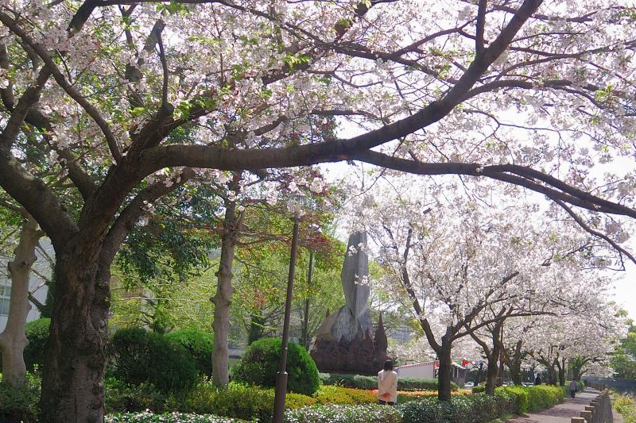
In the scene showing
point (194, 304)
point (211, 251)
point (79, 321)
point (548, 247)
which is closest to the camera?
point (79, 321)

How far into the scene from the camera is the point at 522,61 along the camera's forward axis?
6.54m

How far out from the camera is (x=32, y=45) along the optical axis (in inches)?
283

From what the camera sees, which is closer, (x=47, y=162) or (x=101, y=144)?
(x=101, y=144)

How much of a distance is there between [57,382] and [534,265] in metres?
14.4

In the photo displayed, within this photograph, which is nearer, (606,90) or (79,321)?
(606,90)

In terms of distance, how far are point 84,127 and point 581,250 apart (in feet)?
20.2

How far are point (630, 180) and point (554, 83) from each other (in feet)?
5.58

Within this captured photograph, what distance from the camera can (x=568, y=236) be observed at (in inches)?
537

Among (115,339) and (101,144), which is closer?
(101,144)

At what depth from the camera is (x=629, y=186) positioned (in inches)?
285

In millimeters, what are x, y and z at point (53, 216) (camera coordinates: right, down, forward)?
(-2498, 68, 7155)

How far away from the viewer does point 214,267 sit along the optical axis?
2554cm

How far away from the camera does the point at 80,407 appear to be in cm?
669

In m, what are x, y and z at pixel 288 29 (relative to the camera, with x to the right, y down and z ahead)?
(-0.25, -1.71, 6.81)

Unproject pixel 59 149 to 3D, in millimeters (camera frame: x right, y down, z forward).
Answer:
(-2873, -677, 8459)

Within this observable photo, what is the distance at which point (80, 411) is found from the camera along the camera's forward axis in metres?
6.69

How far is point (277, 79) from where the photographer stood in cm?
735

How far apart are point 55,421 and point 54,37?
3.65m

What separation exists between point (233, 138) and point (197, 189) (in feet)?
24.0

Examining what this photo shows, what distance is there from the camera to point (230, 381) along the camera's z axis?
17.1 meters

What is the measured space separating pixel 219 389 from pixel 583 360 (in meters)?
48.2

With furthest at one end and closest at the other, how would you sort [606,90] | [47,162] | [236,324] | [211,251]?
[236,324]
[211,251]
[47,162]
[606,90]
